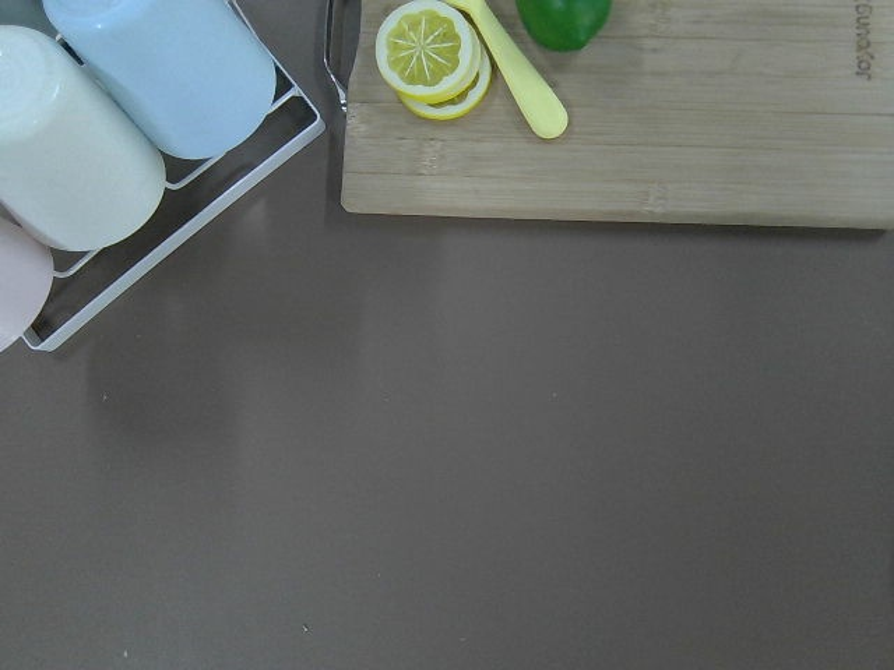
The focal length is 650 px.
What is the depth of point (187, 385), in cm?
40.0
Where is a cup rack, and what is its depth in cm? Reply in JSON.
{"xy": [200, 187], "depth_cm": 40.7}
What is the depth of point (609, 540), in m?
0.376
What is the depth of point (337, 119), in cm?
41.1
